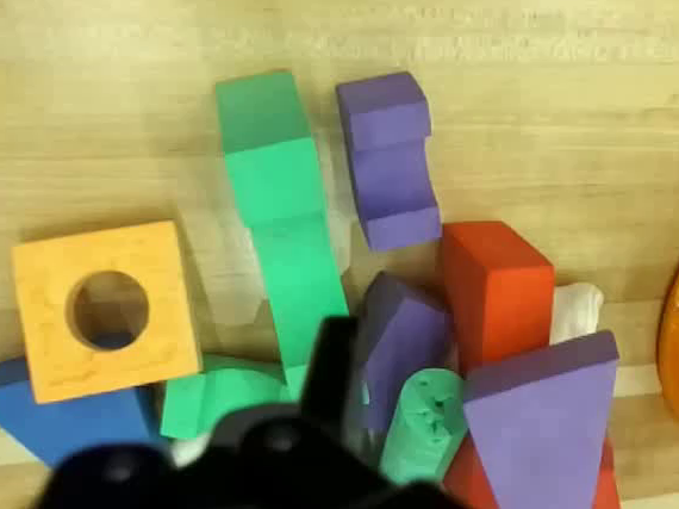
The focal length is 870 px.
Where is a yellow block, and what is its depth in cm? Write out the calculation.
Position in the image: (76, 371)
Endpoints: (23, 325), (186, 296)
Size in the image = √((186 - 23)² + (325 - 296)²) = 166 px
True size ≈ 7.4 cm
Distance = focal length · true size / size in the image = 870 · 7.4 / 166 = 38.8 cm
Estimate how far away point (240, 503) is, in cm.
10.8
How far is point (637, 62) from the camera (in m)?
0.460
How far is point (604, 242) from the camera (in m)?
0.521
